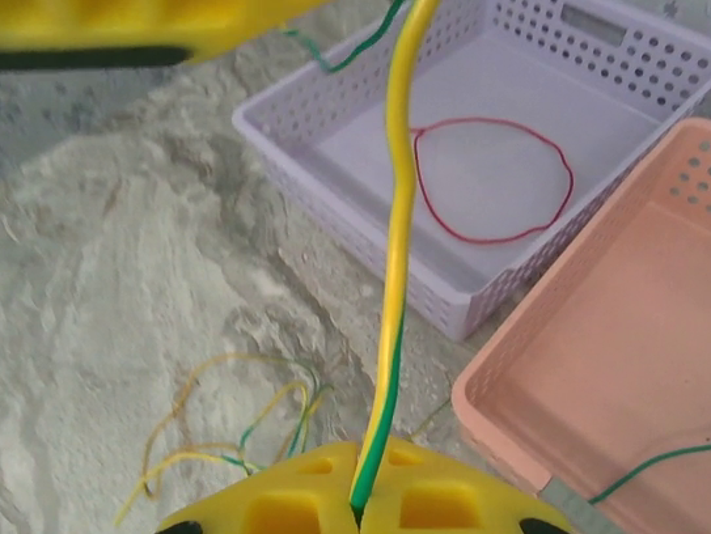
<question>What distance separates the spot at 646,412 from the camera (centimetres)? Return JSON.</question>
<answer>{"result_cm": 33.7}</answer>
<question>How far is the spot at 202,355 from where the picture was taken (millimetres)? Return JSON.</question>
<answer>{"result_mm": 387}</answer>
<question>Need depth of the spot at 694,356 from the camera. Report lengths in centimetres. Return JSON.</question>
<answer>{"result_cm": 35.6}</answer>
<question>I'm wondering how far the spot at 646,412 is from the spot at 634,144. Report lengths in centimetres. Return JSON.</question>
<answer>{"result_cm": 25.5}</answer>
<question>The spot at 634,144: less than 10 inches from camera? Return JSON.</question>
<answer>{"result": false}</answer>
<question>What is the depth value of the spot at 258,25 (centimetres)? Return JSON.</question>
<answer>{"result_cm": 6.8}</answer>
